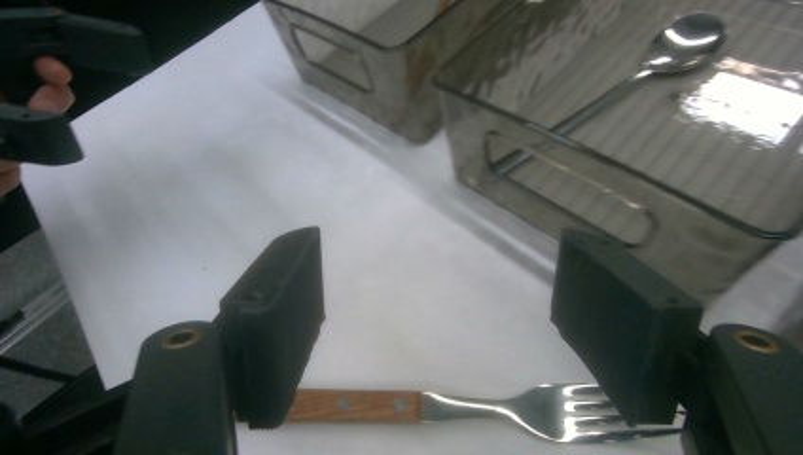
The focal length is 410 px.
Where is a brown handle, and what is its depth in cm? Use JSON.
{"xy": [360, 406], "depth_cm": 18.8}
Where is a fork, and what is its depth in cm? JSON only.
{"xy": [567, 412], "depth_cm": 18.0}
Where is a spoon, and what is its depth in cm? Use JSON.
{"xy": [684, 46], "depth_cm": 25.7}
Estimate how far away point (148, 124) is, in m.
0.370
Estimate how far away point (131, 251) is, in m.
0.290
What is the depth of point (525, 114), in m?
0.276
